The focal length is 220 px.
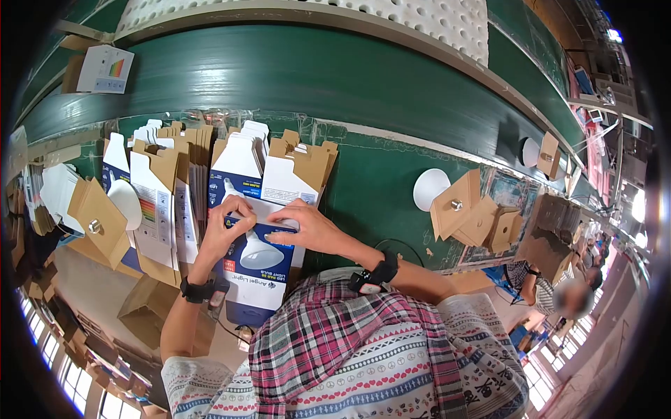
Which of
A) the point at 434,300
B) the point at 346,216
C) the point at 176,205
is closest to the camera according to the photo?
the point at 434,300

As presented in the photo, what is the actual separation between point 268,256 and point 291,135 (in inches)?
9.79

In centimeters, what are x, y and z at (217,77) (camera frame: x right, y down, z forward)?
(-25.0, -27.1, 36.5)

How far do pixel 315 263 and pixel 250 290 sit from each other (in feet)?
0.740

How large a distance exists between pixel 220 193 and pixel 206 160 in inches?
3.19

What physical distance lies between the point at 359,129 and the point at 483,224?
51.8 centimetres

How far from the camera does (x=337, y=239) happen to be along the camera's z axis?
336 mm

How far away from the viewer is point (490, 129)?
1.701 feet

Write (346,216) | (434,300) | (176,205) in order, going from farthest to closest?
(346,216)
(176,205)
(434,300)

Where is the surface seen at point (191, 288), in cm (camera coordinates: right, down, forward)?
(-22.8, 14.2, 27.3)

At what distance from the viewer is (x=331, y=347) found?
19.9 centimetres

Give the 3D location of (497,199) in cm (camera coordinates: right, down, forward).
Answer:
(58.6, -0.5, 59.5)

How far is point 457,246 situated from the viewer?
62.8 centimetres

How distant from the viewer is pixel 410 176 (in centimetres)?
51.5

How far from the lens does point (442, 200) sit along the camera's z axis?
1.375 ft

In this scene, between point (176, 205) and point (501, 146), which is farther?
point (501, 146)

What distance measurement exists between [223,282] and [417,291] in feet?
1.144

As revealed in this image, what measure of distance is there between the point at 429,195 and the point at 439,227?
0.351 feet

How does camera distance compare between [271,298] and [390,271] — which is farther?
[271,298]

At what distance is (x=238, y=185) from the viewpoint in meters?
0.418

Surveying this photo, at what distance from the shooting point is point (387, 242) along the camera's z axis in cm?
56.2

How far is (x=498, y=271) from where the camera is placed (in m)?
1.128
